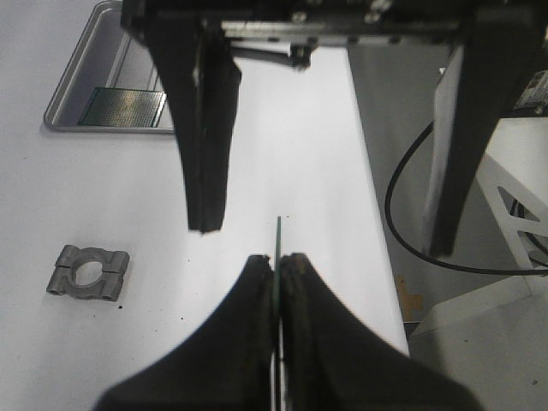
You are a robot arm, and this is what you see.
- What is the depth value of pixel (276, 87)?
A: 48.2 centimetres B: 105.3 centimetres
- A
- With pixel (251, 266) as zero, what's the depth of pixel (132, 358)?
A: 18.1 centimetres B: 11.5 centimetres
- A
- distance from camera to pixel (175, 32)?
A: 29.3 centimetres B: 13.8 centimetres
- B
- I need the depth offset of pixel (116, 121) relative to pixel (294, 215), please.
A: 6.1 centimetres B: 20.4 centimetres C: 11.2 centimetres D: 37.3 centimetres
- A
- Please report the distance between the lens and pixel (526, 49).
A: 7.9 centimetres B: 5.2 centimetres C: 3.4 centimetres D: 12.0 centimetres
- D
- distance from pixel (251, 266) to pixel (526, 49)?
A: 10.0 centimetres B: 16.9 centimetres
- A
